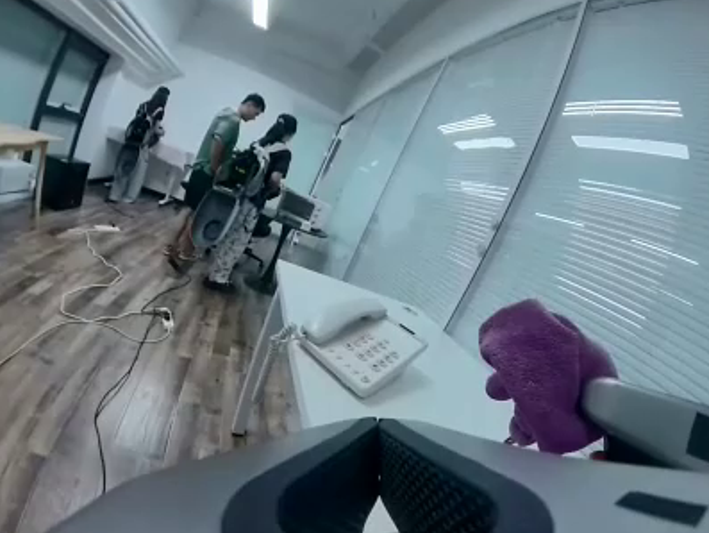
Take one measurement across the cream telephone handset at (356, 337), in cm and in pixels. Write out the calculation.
True size ≈ 16.5 cm
Endpoints: (326, 310), (397, 375)
Size in the image = √((397 − 326)² + (375 − 310)²) = 96 px
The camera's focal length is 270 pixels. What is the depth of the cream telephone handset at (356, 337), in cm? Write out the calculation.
Depth = focal length × true size / size in the image = 270 × 16.5 / 96 = 46.4 cm
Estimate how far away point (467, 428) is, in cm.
42.2
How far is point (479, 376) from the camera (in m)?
0.698
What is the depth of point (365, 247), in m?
1.824
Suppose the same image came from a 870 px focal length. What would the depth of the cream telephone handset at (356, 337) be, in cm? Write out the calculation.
Depth = focal length × true size / size in the image = 870 × 16.5 / 96 = 149.5 cm
